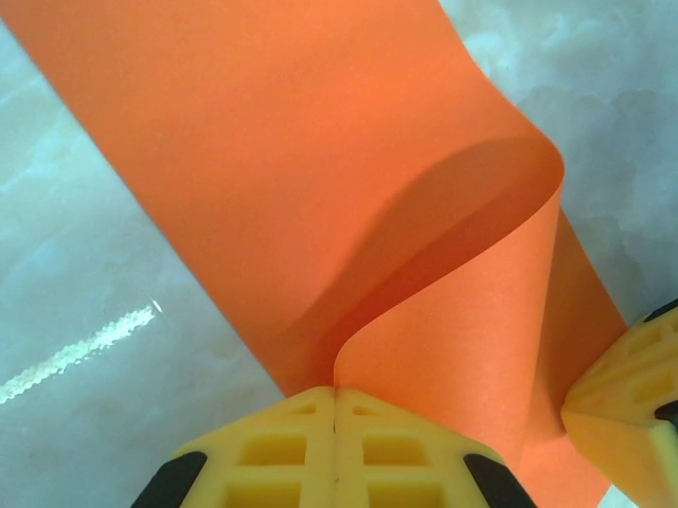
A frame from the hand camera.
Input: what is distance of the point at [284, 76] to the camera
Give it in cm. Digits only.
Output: 10.1
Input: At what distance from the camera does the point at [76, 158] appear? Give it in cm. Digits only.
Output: 8.9
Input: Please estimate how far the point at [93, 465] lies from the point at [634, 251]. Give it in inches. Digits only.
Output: 6.4
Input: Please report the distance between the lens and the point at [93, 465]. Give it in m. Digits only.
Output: 0.090
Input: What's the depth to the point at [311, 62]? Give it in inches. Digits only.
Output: 4.1
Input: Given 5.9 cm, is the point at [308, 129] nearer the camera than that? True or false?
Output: false
